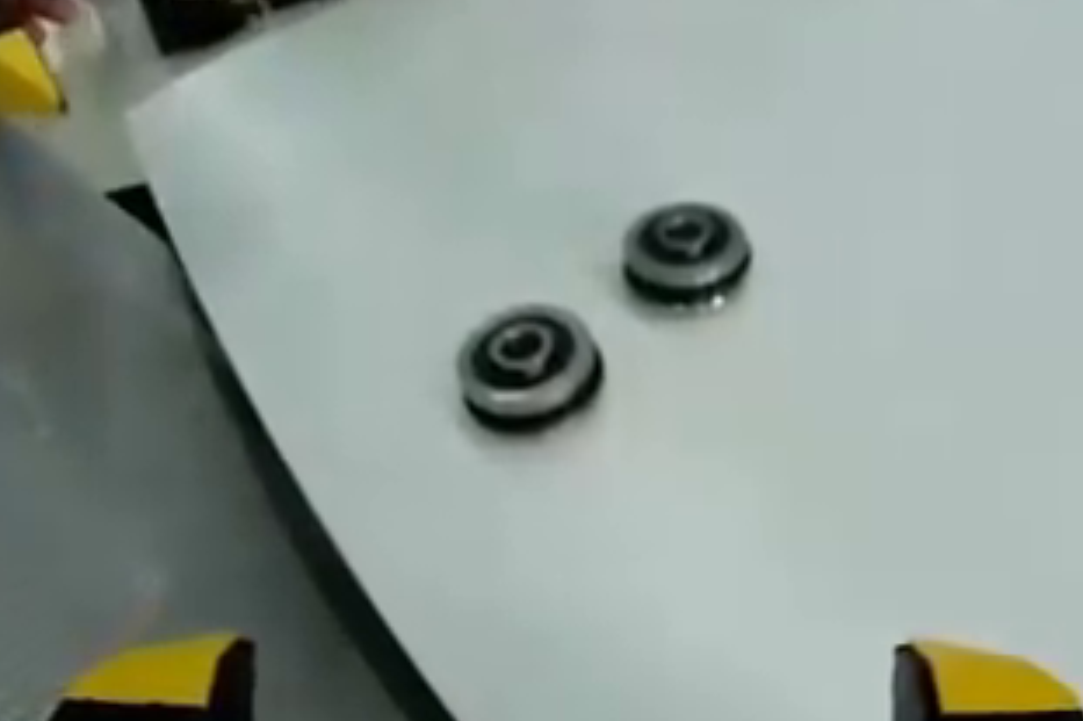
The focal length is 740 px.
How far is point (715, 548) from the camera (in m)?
0.180
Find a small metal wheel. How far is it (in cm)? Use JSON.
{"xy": [531, 367], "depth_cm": 21.3}
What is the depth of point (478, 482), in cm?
20.8
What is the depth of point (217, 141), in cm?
43.6
